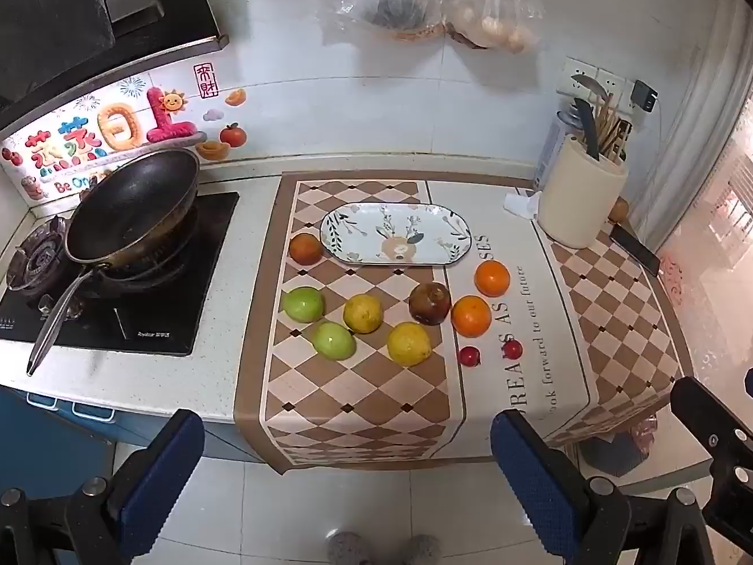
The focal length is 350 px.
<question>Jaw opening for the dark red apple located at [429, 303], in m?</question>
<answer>0.065</answer>
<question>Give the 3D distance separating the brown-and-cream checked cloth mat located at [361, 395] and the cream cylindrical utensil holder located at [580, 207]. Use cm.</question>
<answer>54.0</answer>
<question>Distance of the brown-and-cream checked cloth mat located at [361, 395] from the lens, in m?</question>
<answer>0.483</answer>
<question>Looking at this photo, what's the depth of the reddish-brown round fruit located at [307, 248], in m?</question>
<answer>0.583</answer>
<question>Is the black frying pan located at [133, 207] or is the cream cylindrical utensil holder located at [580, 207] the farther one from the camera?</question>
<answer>black frying pan</answer>
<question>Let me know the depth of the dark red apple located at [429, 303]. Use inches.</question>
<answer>20.0</answer>
